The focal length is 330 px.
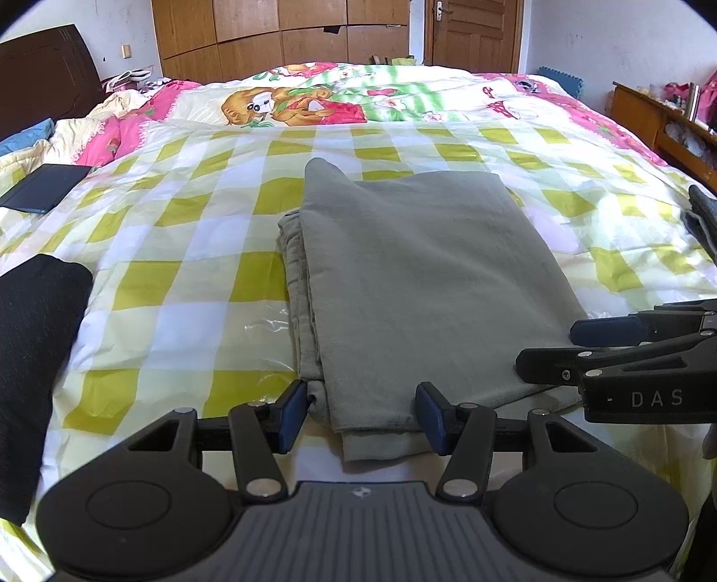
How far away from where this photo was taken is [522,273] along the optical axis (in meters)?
0.215

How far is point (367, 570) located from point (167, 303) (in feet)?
0.804

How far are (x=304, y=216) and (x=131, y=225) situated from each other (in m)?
0.239

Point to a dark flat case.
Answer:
[41, 188]

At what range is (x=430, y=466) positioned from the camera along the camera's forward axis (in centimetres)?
14.2

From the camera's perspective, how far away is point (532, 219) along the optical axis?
0.969 ft

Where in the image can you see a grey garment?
[701,220]

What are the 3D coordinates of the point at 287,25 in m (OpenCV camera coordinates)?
(-0.451, -1.743, 1.478)

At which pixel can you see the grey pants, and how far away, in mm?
[417,273], 201 mm

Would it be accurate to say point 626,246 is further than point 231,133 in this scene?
No

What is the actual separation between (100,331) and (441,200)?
30.1cm

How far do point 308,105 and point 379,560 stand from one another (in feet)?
2.310

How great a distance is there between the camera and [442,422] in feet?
0.343

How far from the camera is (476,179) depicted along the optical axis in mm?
292

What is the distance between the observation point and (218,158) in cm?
39.5

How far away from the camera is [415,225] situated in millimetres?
229

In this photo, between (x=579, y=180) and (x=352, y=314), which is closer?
(x=352, y=314)

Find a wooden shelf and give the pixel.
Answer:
[663, 121]

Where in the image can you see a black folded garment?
(36, 345)

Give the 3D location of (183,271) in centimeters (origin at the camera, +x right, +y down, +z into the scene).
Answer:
(-14.9, -2.9, 25.1)

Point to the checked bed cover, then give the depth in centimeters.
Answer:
(188, 233), 28.5 centimeters

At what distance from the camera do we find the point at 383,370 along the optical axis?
0.530ft

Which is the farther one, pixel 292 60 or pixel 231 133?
pixel 292 60
